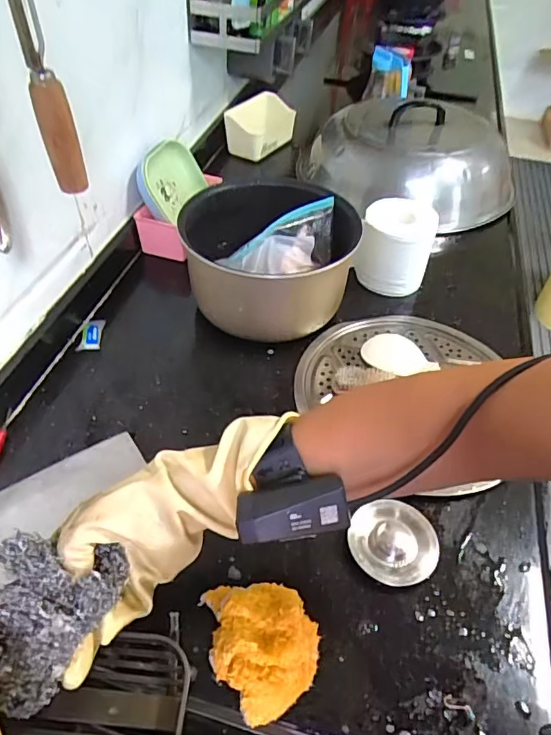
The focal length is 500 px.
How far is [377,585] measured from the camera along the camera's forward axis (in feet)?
1.487

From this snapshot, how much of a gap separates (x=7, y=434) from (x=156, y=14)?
64.8cm

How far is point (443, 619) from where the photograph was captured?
438 mm

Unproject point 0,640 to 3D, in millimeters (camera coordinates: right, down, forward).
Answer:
(-180, 178, 317)

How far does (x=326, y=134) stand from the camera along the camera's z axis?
98.5cm

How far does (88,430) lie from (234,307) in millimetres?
224

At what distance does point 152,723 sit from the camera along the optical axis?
0.348 metres

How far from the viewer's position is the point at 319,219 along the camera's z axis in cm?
69.5

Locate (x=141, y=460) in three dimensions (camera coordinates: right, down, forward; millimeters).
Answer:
(-144, 100, 531)

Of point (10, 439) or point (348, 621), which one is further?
point (10, 439)

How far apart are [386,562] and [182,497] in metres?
0.222

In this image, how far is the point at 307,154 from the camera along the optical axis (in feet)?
3.636

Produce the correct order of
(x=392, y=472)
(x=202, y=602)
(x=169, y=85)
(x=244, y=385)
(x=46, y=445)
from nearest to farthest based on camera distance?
(x=392, y=472) < (x=202, y=602) < (x=46, y=445) < (x=244, y=385) < (x=169, y=85)

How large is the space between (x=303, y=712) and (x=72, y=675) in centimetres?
18.3

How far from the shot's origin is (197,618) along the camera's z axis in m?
0.426

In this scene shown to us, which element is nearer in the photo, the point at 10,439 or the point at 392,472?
the point at 392,472

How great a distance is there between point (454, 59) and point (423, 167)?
3.622 feet

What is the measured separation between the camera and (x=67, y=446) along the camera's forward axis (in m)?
0.544

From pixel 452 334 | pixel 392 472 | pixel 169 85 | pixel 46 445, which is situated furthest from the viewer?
pixel 169 85

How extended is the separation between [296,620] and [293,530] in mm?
125

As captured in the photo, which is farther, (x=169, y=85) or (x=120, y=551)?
(x=169, y=85)

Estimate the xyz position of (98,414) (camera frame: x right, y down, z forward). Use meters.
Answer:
(-0.207, 0.056, 0.581)

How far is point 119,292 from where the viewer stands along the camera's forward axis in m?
0.764
